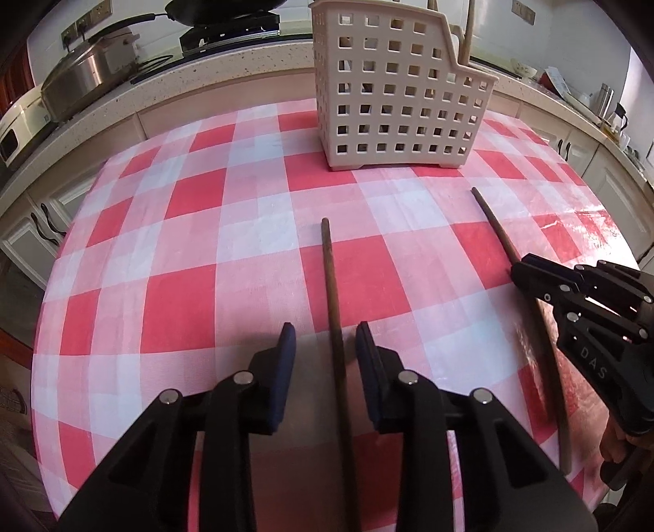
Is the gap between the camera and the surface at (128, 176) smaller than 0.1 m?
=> no
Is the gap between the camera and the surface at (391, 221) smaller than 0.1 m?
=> no
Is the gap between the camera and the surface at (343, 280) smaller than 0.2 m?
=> yes
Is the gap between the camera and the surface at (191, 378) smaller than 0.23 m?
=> yes
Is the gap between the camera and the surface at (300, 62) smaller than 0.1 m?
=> no
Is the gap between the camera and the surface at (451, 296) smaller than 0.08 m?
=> no
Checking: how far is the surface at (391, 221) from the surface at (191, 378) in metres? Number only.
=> 0.164
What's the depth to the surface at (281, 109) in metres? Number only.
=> 0.294
